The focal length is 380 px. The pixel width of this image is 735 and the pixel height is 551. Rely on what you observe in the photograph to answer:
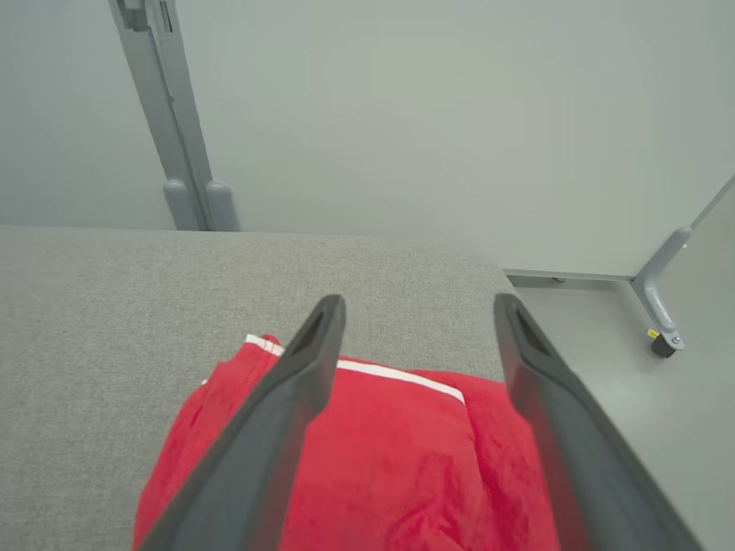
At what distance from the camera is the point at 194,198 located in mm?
663

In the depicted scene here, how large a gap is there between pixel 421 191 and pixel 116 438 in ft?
1.774

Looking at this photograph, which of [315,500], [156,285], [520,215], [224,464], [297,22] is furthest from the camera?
[520,215]

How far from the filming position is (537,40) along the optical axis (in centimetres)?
47.4

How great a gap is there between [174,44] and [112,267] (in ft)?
1.060

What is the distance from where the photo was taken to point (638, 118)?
0.543 meters

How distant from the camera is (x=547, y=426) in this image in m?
0.070

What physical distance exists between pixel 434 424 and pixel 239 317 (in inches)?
6.83

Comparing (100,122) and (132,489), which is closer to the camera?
(132,489)

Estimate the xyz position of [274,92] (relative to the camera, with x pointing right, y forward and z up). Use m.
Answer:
(-0.127, 0.531, 0.253)

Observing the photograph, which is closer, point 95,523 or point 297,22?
point 95,523

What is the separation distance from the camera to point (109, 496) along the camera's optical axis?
0.217m

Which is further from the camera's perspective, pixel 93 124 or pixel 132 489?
pixel 93 124

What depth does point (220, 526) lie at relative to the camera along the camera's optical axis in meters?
0.055

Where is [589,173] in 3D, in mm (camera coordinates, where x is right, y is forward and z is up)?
(385, 620, 178)

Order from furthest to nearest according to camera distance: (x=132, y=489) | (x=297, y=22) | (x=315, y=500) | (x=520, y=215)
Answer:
1. (x=520, y=215)
2. (x=297, y=22)
3. (x=132, y=489)
4. (x=315, y=500)

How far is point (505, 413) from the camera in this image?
230mm

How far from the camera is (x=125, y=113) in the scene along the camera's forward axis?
0.548 metres

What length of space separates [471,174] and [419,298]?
366mm

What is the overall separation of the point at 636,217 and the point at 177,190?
83.4cm

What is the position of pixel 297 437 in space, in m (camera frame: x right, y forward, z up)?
(-0.013, 0.075, -0.031)

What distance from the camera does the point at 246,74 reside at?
515 mm

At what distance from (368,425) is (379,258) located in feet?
0.649
